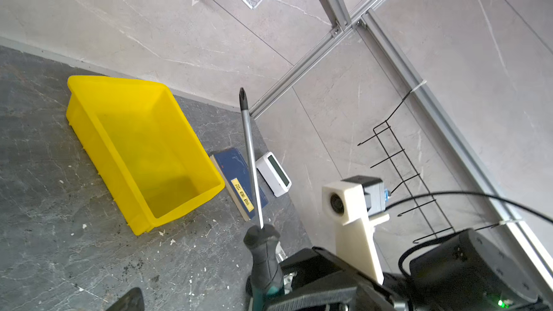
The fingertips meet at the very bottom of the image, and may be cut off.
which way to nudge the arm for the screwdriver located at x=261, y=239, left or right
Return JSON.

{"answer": "right"}

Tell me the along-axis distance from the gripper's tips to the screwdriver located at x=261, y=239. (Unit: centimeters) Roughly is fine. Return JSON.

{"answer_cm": 6}

